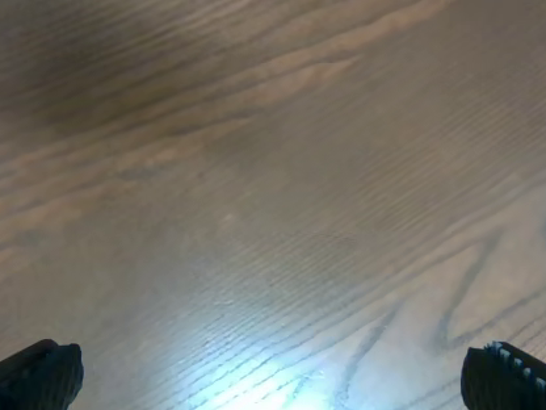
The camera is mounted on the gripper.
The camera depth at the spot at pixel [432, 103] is 352 millimetres.
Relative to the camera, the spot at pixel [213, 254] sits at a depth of 304 millimetres.
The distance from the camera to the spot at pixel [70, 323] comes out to 281 millimetres.
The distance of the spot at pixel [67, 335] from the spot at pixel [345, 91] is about 268 millimetres.
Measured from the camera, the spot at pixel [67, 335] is 280 millimetres away.
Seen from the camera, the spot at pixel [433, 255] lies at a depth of 339 millimetres.
